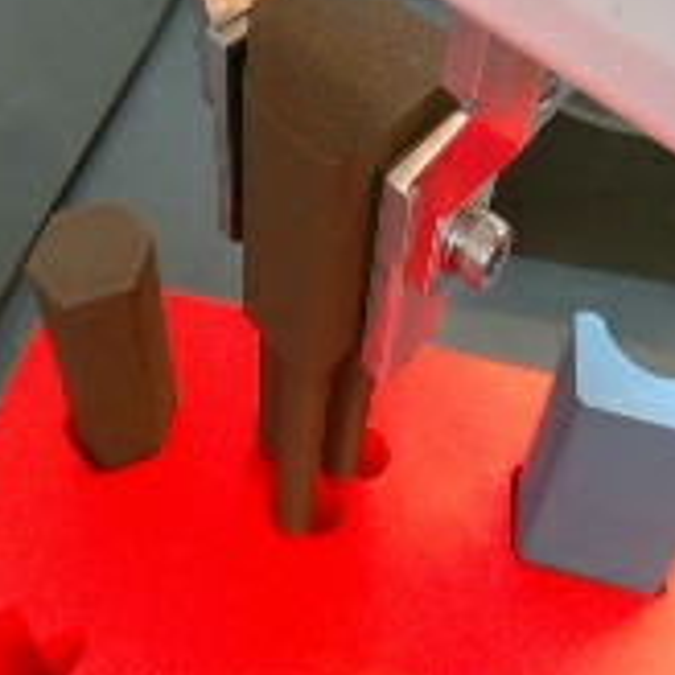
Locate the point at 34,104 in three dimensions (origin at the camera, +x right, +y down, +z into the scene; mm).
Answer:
(-156, -90, 326)

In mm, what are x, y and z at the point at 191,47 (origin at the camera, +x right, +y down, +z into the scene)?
(-96, -142, 424)

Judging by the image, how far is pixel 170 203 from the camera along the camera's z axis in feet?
1.10

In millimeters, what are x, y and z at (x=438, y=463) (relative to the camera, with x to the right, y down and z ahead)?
(30, 29, 197)

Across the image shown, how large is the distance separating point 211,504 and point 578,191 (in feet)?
0.68

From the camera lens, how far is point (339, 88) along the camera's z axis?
126mm

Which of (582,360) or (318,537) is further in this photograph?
(318,537)

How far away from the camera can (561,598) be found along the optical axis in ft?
0.58

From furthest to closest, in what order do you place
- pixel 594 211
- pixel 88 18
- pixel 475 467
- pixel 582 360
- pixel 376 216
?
1. pixel 88 18
2. pixel 594 211
3. pixel 475 467
4. pixel 582 360
5. pixel 376 216

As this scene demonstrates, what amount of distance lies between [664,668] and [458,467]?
65 millimetres

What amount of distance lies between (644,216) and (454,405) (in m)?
0.15

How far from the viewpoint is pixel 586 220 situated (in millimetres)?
313

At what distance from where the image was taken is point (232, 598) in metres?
0.17

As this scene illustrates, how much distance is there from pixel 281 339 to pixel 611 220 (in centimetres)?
21.8

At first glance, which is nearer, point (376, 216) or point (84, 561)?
point (376, 216)

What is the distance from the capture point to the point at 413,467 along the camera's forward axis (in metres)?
0.20

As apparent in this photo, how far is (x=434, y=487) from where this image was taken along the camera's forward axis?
192 mm

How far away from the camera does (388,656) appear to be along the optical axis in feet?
0.54

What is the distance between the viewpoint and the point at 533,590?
0.579ft

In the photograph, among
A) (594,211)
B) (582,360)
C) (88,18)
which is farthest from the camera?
(88,18)

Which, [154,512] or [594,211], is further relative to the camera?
[594,211]

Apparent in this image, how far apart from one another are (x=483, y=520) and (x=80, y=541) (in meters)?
0.12

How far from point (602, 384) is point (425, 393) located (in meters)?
0.07
